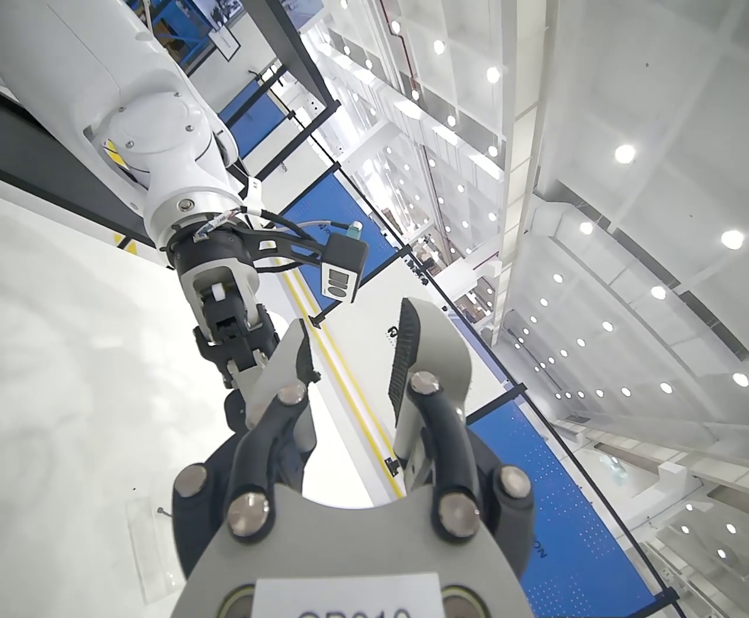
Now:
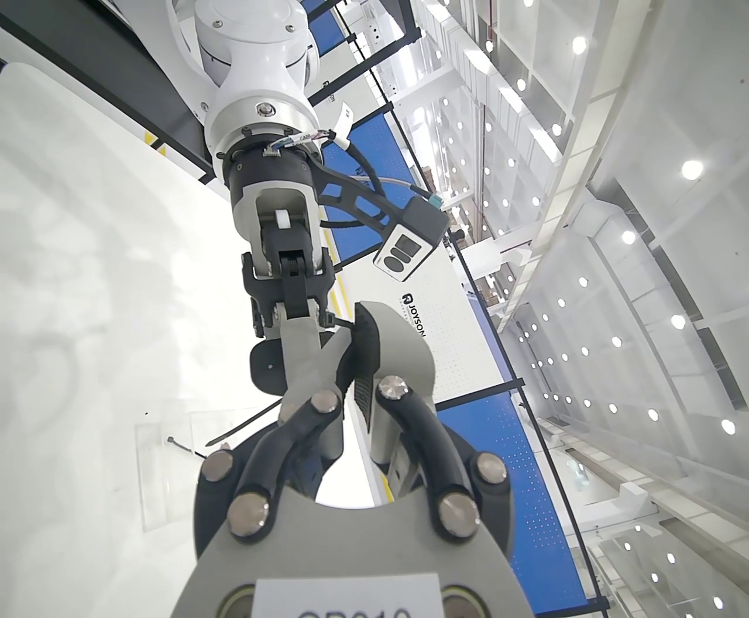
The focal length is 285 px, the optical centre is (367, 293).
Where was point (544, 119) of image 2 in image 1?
[479, 144]
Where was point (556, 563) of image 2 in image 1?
[613, 567]
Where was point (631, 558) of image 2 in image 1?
[693, 541]
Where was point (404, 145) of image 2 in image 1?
[357, 195]
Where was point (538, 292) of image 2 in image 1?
[519, 298]
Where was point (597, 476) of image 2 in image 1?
[633, 465]
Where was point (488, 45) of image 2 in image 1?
[414, 94]
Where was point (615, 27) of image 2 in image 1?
[518, 52]
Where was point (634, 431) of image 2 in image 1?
[654, 409]
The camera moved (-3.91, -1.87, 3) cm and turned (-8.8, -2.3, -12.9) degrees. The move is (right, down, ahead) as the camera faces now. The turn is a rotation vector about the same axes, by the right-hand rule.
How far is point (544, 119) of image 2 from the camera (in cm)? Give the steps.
In image 1: (479, 144)
Lens distortion: too large to triangulate
Depth by eye ≈ 299.1 cm
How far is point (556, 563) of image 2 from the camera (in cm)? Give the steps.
In image 1: (613, 567)
Lens distortion: too large to triangulate
Depth by eye ≈ 137.1 cm
